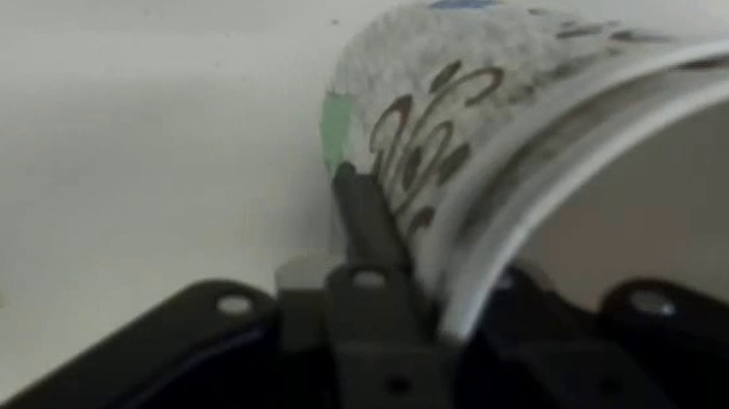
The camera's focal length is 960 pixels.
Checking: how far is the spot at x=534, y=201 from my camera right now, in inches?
Somewhere near 4.9 inches.

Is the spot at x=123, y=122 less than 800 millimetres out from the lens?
Yes.

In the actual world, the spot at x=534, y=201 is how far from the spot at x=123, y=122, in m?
Close to 0.256 metres.

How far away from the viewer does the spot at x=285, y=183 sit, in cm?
Depth: 38.3 centimetres.

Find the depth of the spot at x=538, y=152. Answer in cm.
That's 13.5 centimetres.

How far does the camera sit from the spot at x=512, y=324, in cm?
12.3 centimetres.

